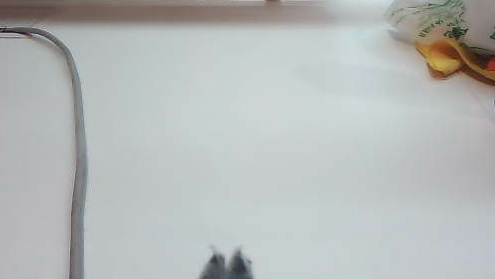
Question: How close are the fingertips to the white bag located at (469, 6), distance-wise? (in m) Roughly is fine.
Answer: The gap is 0.44 m.

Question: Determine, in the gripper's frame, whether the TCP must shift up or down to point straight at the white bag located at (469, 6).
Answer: Move the gripper down.

